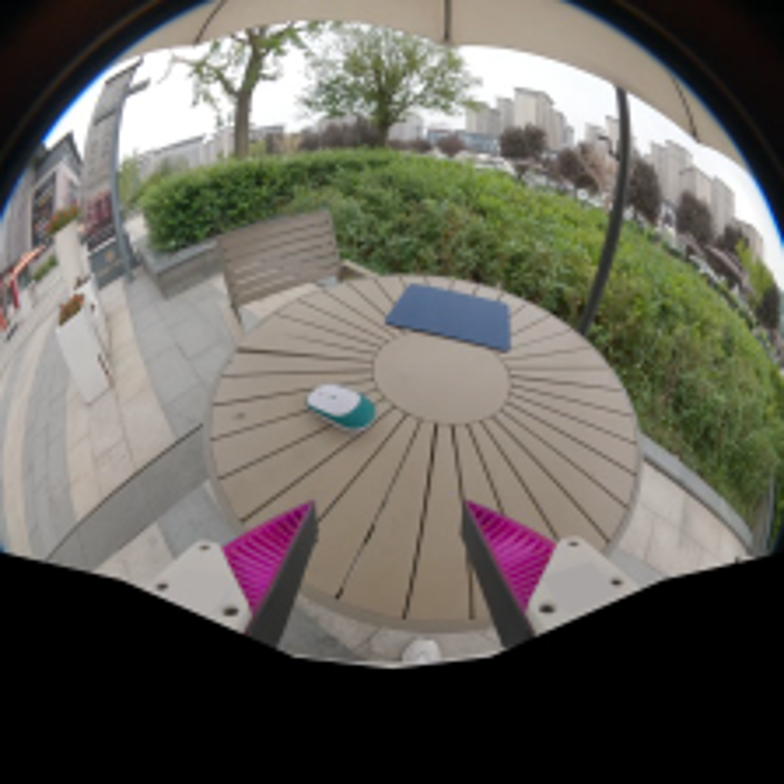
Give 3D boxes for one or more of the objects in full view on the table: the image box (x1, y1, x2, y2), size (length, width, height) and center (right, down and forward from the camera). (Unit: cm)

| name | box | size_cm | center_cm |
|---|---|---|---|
| white and teal mouse | [308, 385, 374, 430] | [9.2, 4.5, 3.7] | [-7.0, 2.6, 41.5] |

